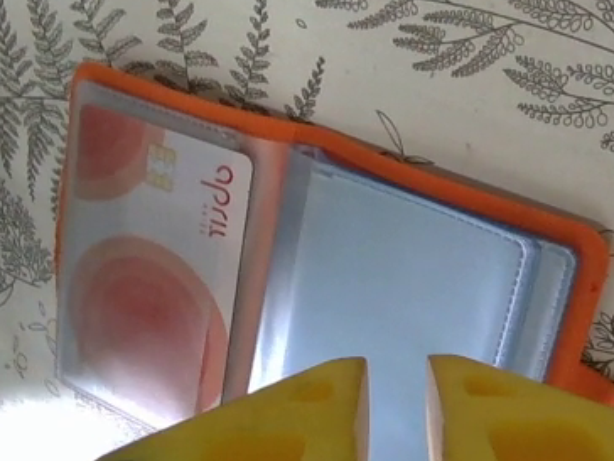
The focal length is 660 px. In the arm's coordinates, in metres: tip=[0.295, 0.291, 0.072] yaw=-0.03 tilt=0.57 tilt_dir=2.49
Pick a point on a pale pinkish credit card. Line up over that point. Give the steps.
Pale pinkish credit card: at (149, 257)
Going straight down, the gripper lands at: (505, 281)
Error right in the picture ≈ -0.097 m
Error up in the picture ≈ -0.006 m (measured parallel to the ground, though from here the point appears above the landing spot)
Picture right, in the arm's axes = (cos(yaw), sin(yaw)) = (cos(-0.03), sin(-0.03)) = (1.000, -0.030)
Picture up, in the arm's axes = (-sin(yaw), cos(yaw)) = (0.030, 1.000)
Move = error right × picture right + error up × picture up = -0.097 × (1.000, -0.030) + (-0.006) × (0.030, 1.000) = (-0.097, -0.003) m
New position = tip + move = (0.295, 0.291) + (-0.097, -0.003) = (0.198, 0.288) m
Distance to move = √((-0.097)² + (-0.003)²) = 0.097 m
Lined up before the move (within 0.02 m)? 0.097 ≥ 0.02, so no
